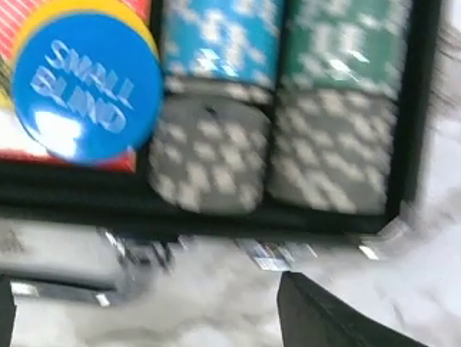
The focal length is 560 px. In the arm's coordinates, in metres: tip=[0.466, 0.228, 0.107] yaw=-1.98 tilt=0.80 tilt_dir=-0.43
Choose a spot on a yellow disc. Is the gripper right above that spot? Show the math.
Yellow disc: pixel (73, 2)
Spot straight below the gripper: (148, 256)
Offset right in the picture ≈ -0.024 m
Offset up in the picture ≈ 0.088 m
Picture right, in the arm's axes = (cos(yaw), sin(yaw)) = (cos(-1.98), sin(-1.98)) = (-0.398, -0.917)
Picture up, in the arm's axes = (-sin(yaw), cos(yaw)) = (0.917, -0.398)
Move = offset right × picture right + offset up × picture up = -0.024 × (-0.398, -0.917) + 0.088 × (0.917, -0.398) = (0.090, -0.013) m
Target = tip + move = (0.466, 0.228) + (0.090, -0.013) = (0.556, 0.215) m
Distance to move = √(0.090² + (-0.013)²) = 0.091 m
Lined up (within 0.02 m)? 0.091 ≥ 0.02, so no
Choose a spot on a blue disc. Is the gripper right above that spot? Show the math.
Blue disc: pixel (86, 79)
Spot straight below the gripper: (148, 256)
Offset right in the picture ≈ -0.020 m
Offset up in the picture ≈ 0.060 m
Picture right, in the arm's axes = (cos(yaw), sin(yaw)) = (cos(-1.98), sin(-1.98)) = (-0.398, -0.917)
Picture up, in the arm's axes = (-sin(yaw), cos(yaw)) = (0.917, -0.398)
Move = offset right × picture right + offset up × picture up = -0.020 × (-0.398, -0.917) + 0.060 × (0.917, -0.398) = (0.063, -0.006) m
Target = tip + move = (0.466, 0.228) + (0.063, -0.006) = (0.529, 0.222) m
Distance to move = √(0.063² + (-0.006)²) = 0.063 m
Lined up (within 0.02 m)? 0.063 ≥ 0.02, so no
